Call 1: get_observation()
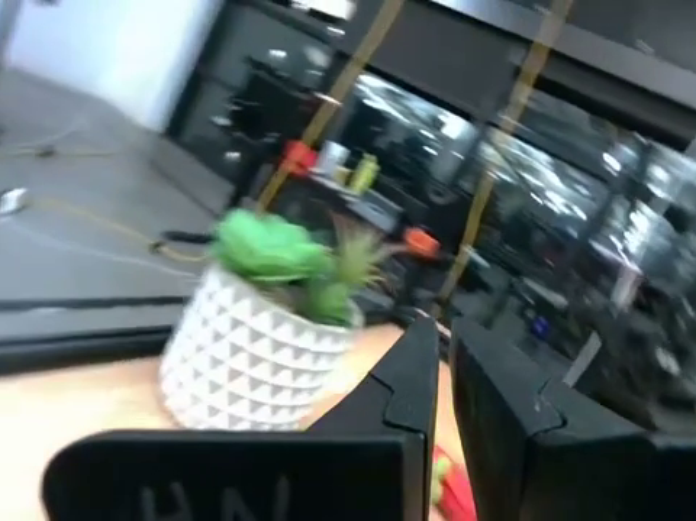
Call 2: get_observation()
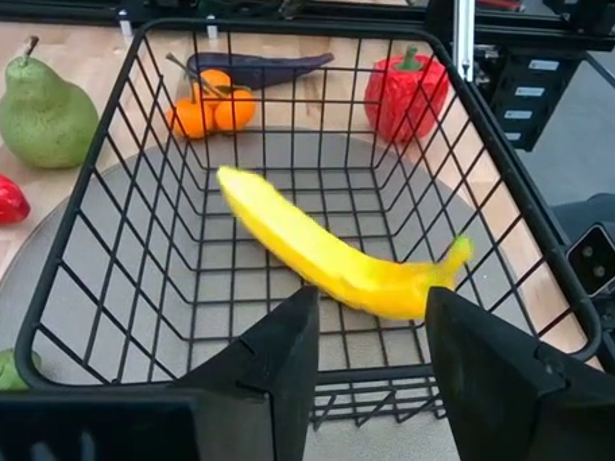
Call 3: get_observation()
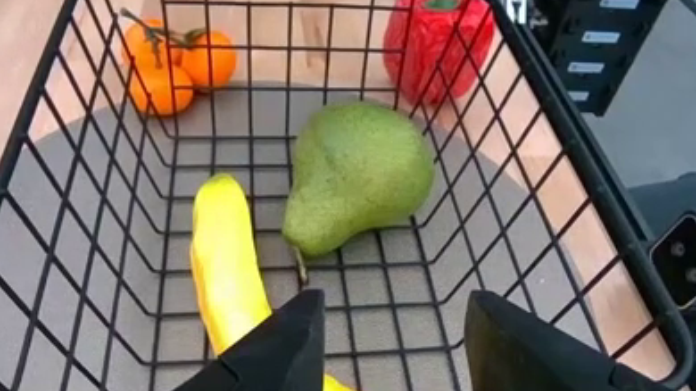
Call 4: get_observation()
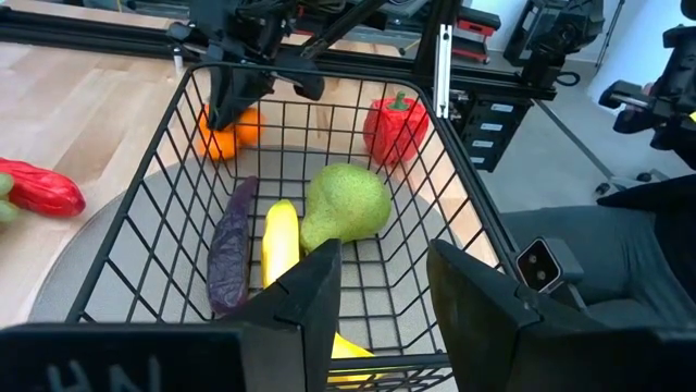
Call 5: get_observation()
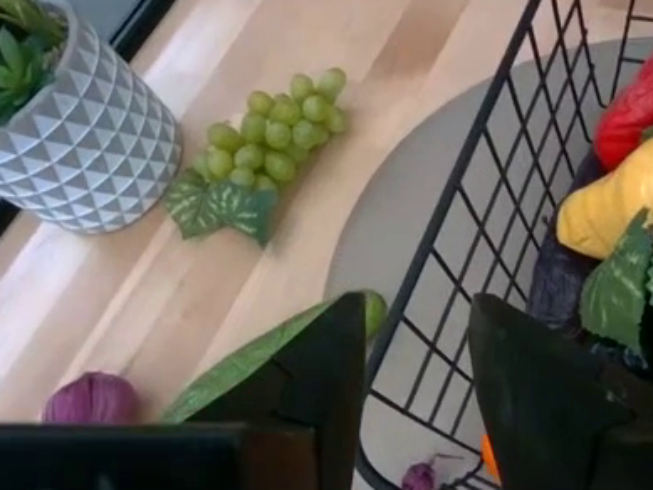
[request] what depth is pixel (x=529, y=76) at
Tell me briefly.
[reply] Maybe 0.38 m.
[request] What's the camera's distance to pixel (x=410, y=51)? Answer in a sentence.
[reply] I'd say 0.43 m.
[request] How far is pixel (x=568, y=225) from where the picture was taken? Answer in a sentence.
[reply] Its depth is about 0.26 m.
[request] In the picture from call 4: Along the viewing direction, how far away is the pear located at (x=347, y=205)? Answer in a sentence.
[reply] I'd say 0.31 m.
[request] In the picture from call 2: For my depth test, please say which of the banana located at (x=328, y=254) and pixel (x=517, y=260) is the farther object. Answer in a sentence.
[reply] Pixel (x=517, y=260) is further away.
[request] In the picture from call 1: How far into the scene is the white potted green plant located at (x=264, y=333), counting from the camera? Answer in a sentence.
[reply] The camera is 0.36 m from the white potted green plant located at (x=264, y=333).
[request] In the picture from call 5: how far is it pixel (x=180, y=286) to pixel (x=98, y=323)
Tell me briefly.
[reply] roughly 0.07 m
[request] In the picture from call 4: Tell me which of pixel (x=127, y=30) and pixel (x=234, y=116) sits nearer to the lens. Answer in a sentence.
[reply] Pixel (x=234, y=116) is nearer the lens.
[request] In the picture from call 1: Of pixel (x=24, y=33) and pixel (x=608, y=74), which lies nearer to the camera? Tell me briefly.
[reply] Closer: pixel (x=608, y=74)
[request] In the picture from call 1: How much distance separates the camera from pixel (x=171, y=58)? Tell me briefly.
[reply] Maybe 3.66 m.
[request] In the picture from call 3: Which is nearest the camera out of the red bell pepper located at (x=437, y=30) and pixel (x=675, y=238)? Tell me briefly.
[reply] Pixel (x=675, y=238), I think.
